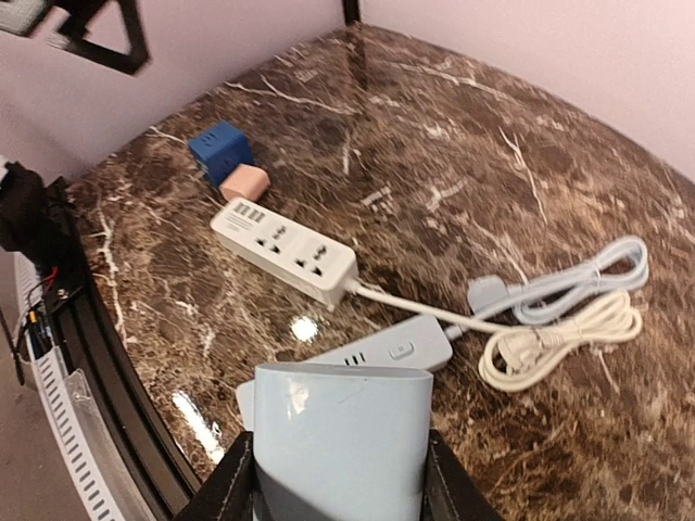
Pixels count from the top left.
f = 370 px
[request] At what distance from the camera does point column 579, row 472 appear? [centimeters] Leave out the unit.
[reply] 22.6
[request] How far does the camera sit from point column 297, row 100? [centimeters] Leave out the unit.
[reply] 54.9
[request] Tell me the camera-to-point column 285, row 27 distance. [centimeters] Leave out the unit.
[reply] 68.5
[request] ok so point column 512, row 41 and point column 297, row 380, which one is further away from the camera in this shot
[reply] point column 512, row 41
